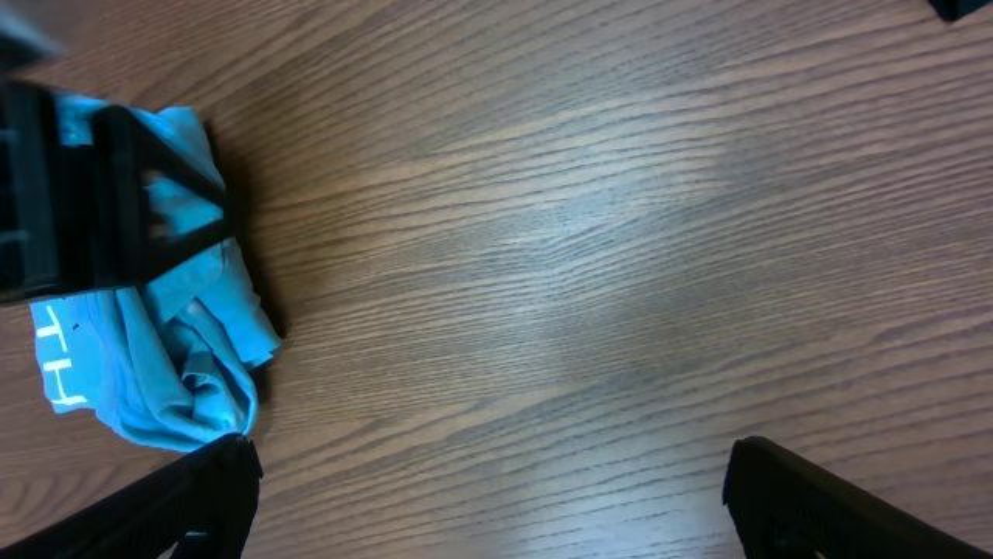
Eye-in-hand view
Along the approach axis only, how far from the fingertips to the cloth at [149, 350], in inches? About 7.2 in.
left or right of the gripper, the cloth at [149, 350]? Should be left.
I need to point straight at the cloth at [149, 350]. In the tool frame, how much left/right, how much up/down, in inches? Move 8.2 in to the left and 3.7 in down.
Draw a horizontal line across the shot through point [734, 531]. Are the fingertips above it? Yes.
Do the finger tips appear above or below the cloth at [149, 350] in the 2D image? In the 2D image, the finger tips are below the cloth at [149, 350].
